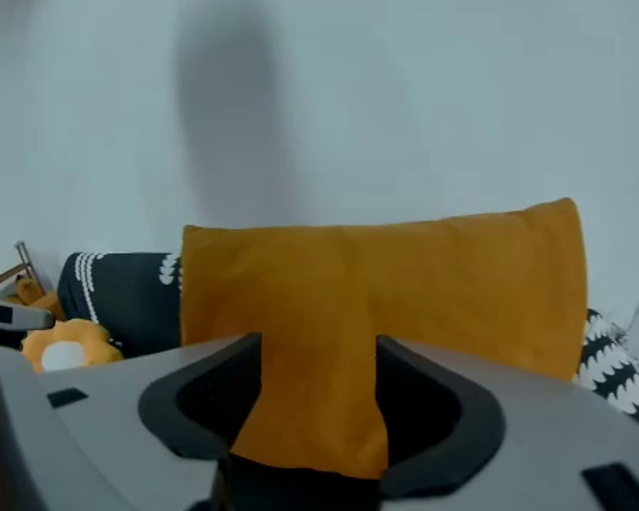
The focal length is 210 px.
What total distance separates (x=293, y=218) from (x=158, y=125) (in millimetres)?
343

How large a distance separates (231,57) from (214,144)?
0.15 meters

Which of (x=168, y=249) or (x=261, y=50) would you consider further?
(x=168, y=249)

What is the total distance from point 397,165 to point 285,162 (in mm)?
172

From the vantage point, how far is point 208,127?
0.31 metres

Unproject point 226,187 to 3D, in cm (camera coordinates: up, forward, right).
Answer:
(12.0, 35.4, -16.5)

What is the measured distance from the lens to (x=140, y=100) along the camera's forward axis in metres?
0.31

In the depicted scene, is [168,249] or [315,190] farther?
[168,249]

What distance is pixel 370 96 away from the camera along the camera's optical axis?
251 mm

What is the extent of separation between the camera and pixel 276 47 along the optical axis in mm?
238

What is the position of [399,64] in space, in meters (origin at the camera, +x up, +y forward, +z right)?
(0.262, 0.223, 0.112)

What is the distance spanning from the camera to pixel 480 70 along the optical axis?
0.20 metres

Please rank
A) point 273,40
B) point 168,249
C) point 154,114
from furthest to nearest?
point 168,249, point 154,114, point 273,40

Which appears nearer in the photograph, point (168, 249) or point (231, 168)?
point (231, 168)

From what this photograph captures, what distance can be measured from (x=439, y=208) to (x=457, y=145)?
97 mm

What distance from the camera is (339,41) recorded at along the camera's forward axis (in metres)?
0.22

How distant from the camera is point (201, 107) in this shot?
0.30 meters

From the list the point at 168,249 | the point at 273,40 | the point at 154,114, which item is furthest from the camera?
the point at 168,249

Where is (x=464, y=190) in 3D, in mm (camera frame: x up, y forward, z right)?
(95, 278, 219)

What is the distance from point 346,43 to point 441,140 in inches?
7.74

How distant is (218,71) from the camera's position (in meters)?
0.27

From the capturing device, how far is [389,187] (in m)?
0.30

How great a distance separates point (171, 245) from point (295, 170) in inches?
13.67
